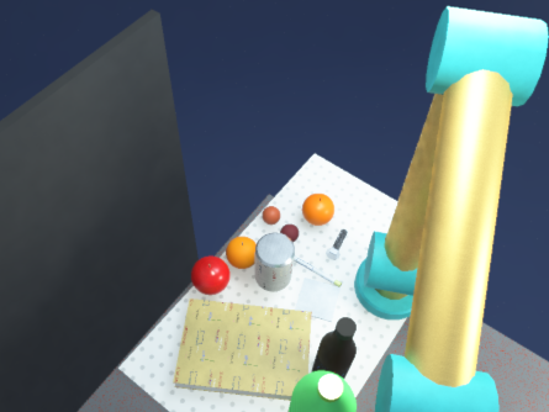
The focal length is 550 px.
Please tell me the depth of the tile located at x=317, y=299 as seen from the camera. 43 inches.
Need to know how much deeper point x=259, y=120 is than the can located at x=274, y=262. 54 inches.
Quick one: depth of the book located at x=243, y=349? 39 inches.
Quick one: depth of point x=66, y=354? 55 inches.
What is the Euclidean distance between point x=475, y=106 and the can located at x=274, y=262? 19 inches.
